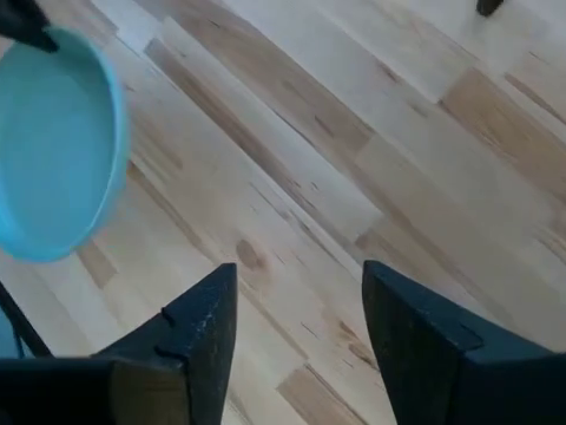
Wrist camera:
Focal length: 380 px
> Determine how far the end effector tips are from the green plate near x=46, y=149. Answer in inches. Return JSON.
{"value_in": 11.8}
